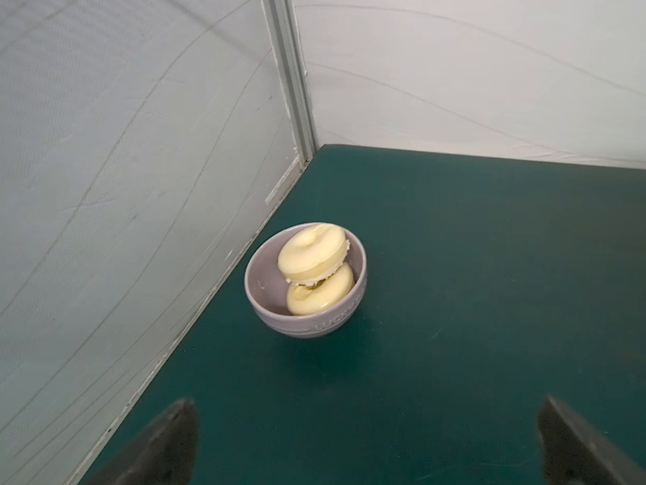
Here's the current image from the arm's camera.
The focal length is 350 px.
Measure how far the grey bowl near [305, 326] is from the gripper's fingertips. No need to be exact. Answer in a sentence.
Answer:
It measures 21 cm.
